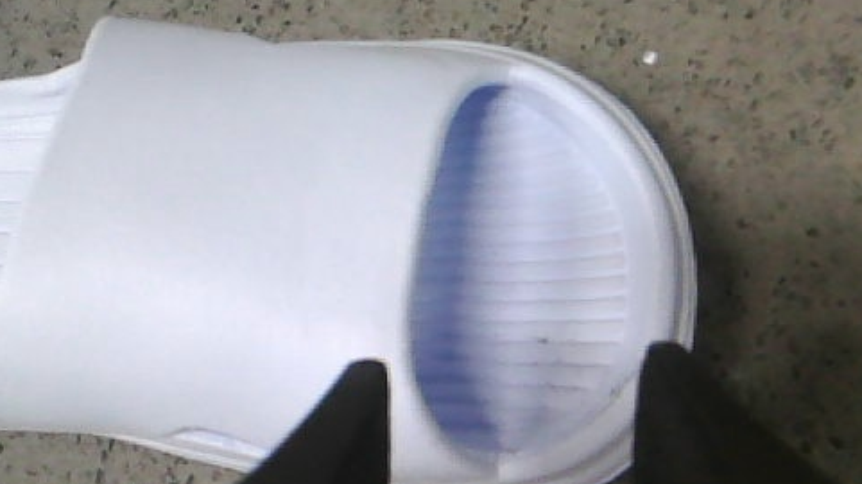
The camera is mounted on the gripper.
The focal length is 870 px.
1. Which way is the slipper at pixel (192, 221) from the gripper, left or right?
Left.
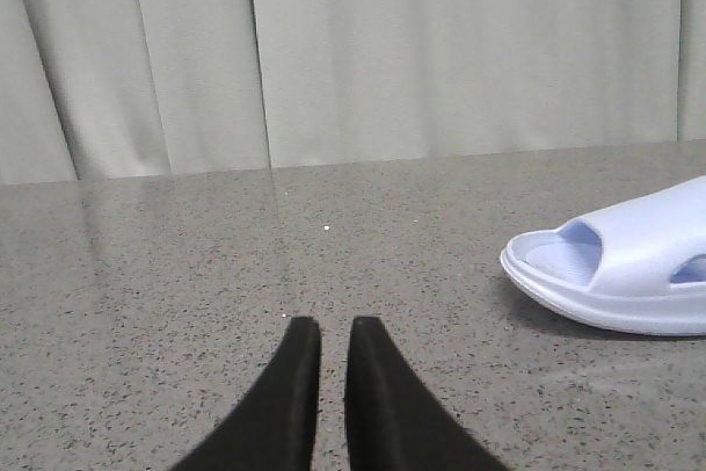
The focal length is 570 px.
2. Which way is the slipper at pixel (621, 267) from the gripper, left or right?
Right.
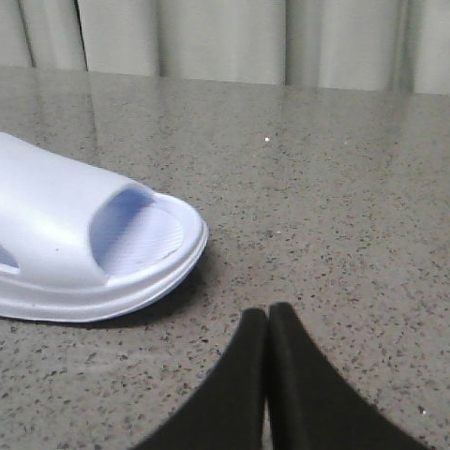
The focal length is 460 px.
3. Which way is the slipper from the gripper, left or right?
Left.
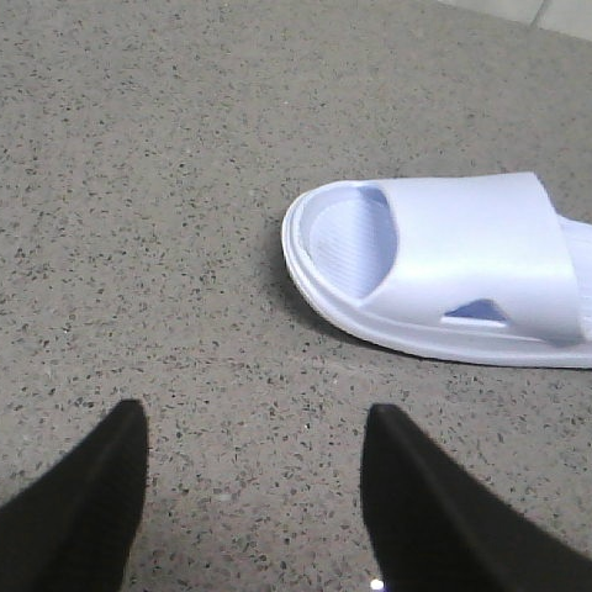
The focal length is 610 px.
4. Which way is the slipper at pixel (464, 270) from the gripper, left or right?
Right.
